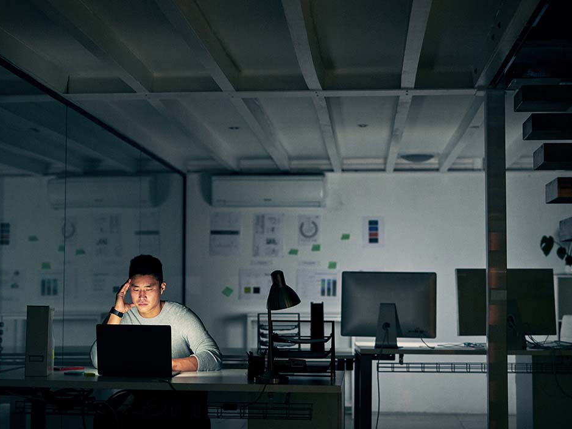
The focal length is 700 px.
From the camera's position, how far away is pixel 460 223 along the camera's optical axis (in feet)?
23.3

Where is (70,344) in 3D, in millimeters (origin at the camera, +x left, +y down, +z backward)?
(1417, 854, -4547)

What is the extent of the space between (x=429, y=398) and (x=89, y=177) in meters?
4.07

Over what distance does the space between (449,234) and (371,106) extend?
252cm

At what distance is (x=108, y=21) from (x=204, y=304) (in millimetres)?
4209

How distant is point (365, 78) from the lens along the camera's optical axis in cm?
434

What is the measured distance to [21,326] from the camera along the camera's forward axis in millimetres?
3641

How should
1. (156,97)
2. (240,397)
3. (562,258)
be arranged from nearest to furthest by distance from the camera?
1. (240,397)
2. (156,97)
3. (562,258)

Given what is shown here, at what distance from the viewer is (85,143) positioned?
15.9ft

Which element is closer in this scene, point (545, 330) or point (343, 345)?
point (545, 330)

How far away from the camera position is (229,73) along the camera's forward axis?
4100 millimetres

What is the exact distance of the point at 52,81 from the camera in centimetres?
415

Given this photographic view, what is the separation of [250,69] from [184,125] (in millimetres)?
1051

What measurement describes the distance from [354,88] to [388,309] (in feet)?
4.89

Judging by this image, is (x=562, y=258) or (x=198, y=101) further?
(x=562, y=258)

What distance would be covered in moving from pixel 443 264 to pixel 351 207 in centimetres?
109

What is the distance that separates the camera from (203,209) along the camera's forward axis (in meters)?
7.35

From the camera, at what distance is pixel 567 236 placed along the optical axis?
3.98 m

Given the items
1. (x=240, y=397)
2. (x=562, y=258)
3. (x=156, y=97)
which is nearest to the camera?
(x=240, y=397)

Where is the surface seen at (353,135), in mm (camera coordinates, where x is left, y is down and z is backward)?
(-577, -680, -6013)

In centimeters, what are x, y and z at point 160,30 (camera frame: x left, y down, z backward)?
(66, -97, -367)

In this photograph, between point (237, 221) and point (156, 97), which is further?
point (237, 221)

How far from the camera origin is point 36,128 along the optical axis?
13.4 ft
